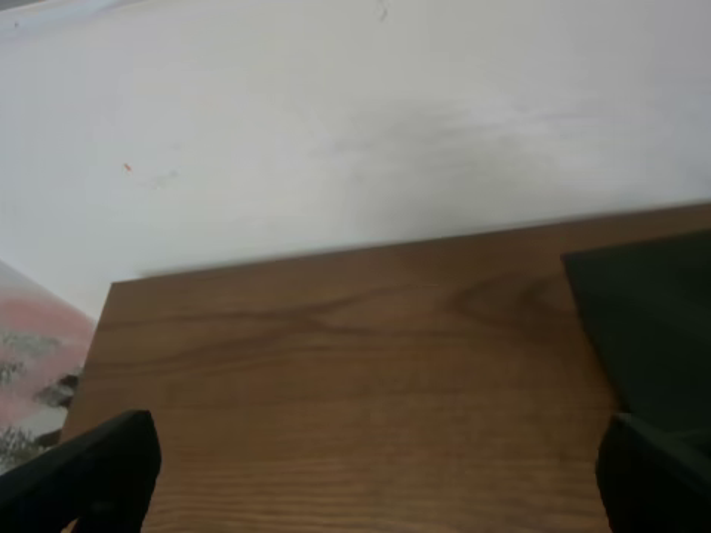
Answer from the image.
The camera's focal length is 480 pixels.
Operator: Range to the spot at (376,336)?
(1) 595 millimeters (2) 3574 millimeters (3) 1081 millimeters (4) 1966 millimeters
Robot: (1) 595 millimeters
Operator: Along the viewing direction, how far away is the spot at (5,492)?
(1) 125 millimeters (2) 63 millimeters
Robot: (2) 63 millimeters
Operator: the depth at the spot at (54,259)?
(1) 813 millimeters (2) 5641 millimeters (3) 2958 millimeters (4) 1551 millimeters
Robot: (1) 813 millimeters
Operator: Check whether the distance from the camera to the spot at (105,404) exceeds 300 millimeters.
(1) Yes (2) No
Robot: (1) Yes
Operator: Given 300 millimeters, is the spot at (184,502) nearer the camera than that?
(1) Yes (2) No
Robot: (2) No
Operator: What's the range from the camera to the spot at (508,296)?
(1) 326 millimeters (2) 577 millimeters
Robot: (2) 577 millimeters
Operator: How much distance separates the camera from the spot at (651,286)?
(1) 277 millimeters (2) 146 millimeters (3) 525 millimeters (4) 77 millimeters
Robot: (3) 525 millimeters
